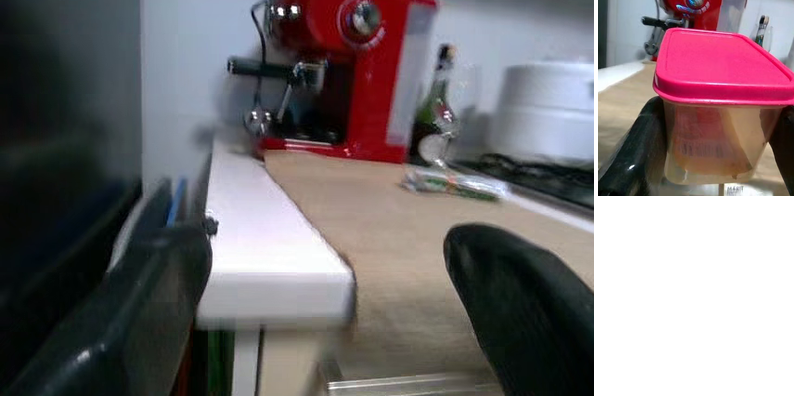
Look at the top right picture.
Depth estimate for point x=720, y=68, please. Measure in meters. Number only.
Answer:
0.083
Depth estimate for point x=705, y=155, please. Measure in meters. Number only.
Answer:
0.098
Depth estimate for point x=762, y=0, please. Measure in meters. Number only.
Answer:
0.709
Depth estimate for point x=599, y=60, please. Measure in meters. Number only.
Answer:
0.741
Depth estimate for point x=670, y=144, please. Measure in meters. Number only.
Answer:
0.091
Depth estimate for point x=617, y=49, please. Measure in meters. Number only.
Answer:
0.819
